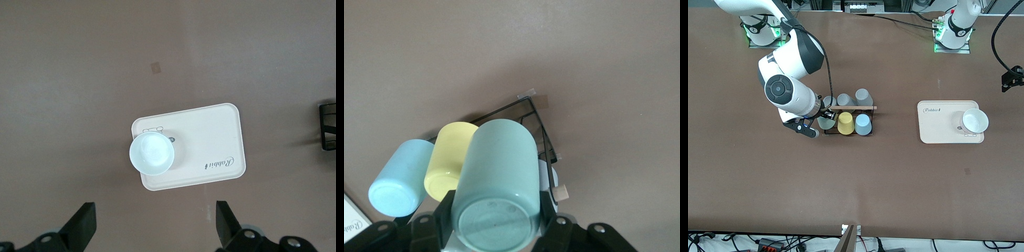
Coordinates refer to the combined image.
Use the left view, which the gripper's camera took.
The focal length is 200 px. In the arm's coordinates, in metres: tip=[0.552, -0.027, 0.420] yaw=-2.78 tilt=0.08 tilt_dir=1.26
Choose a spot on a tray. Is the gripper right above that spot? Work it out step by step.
Tray: at (210, 136)
Where the gripper would land: (173, 127)
Offset right in the picture ≈ 0.104 m
Offset up in the picture ≈ -0.027 m
Picture right, in the arm's axes = (cos(yaw), sin(yaw)) = (cos(-2.78), sin(-2.78)) = (-0.935, -0.354)
Picture up, in the arm's axes = (-sin(yaw), cos(yaw)) = (0.354, -0.935)
Move = offset right × picture right + offset up × picture up = 0.104 × (-0.935, -0.354) + (-0.027) × (0.354, -0.935) = (-0.107, -0.012) m
New position = tip + move = (0.552, -0.027) + (-0.107, -0.012) = (0.445, -0.039) m
Distance to move = √((-0.107)² + (-0.012)²) = 0.108 m
Lined up (within 0.02 m)? 0.108 ≥ 0.02, so no
